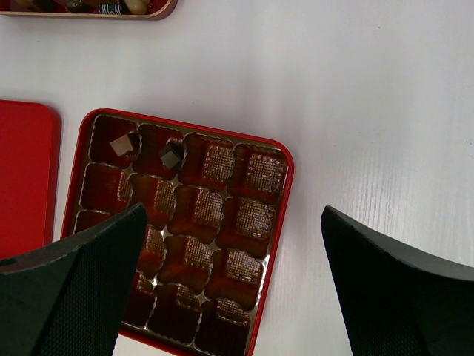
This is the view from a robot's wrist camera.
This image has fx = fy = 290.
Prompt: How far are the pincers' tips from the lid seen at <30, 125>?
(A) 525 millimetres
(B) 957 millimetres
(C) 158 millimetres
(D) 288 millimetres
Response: D

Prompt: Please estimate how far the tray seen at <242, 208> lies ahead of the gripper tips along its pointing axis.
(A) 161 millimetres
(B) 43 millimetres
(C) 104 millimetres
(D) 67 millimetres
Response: D

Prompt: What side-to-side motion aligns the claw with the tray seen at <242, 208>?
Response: 7 millimetres to the right

